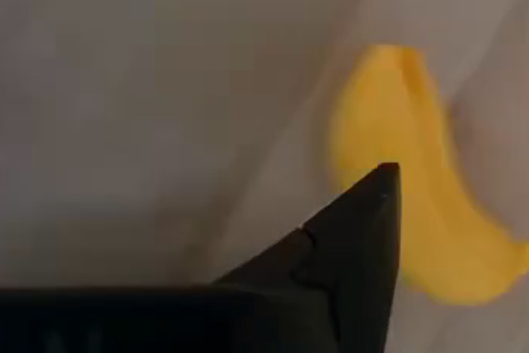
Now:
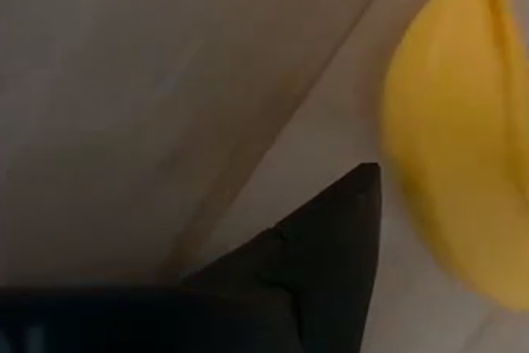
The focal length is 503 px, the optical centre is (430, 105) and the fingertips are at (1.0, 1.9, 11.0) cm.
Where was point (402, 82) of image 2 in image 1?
[342, 137]
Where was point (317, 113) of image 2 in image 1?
[279, 167]
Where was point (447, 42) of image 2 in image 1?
[373, 101]
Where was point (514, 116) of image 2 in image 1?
[434, 157]
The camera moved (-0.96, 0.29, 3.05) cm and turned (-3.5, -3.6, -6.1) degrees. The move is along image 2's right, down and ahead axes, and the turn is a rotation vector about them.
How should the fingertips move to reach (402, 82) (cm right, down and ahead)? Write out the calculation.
In image 1: (342, 137)
Lens distortion: small
Corrected for the turn = (342, 137) rotated by (3.5, 3.6, 6.1) degrees = (373, 98)
Parallax in x = 373 - 402 = -29 px
Pixels from centre = 373 - 430 = -57 px
Depth = (focal length · move right - pixels from centre · move ahead) / parallax = (503 · (-0.96) - (-57) · 3.05) / (-29) = (-482.88 - (-173.85)) / (-29) = -309.03 / (-29) = 10.7 cm
Right of the camera = (x - centre x) · depth / focal length = (402 - 430) · 10.7 / 503 = -0.6 cm
Down from the camera = (y - centre y) · depth / focal length = (82 - 105) · 10.7 / 503 = -0.5 cm
Offset = (right, down, depth) - fingertips = (-0.6, -0.5, 10.7) - (1.0, 1.9, 11.0) = (-1.6, -2.4, -0.3) cm
Between the fingers? no
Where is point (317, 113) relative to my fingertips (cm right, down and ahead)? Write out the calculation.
In image 1: (279, 167)
Lens distortion: small
Corrected for the turn = (279, 167) rotated by (3.5, 3.6, 6.1) degrees = (309, 121)
Parallax in x = 309 - 317 = -8 px, too small to triangulate
Depth ≈ 12.3 cm
Right of the camera = (x - centre x) · depth / focal length = (317 - 430) · 12.3 / 503 = -2.8 cm
Down from the camera = (y - centre y) · depth / focal length = (113 - 105) · 12.3 / 503 = 0.2 cm
Offset = (right, down, depth) - fingertips = (-2.8, 0.2, 12.3) - (1.0, 1.9, 11.0) = (-3.8, -1.7, 1.3) cm
Between the fingers? no
